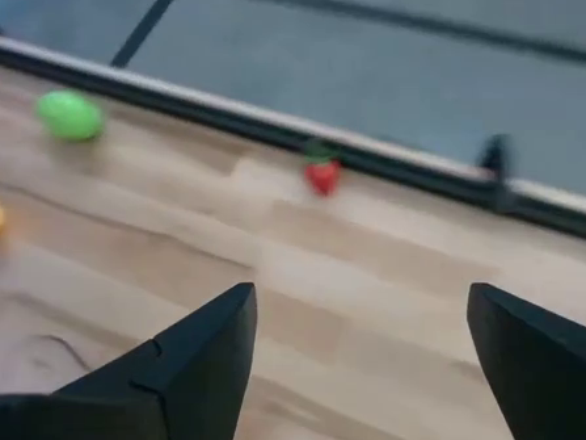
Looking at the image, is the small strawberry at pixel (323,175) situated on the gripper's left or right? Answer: left
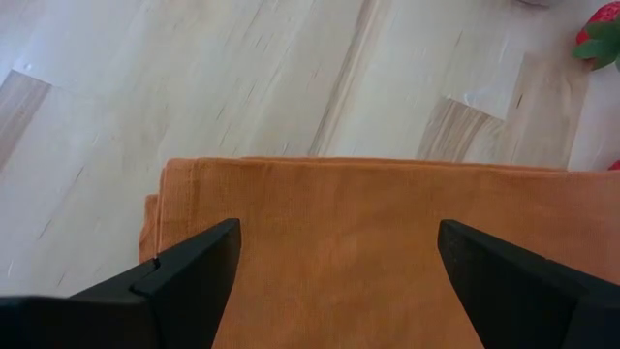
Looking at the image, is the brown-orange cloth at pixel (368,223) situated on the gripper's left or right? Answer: right
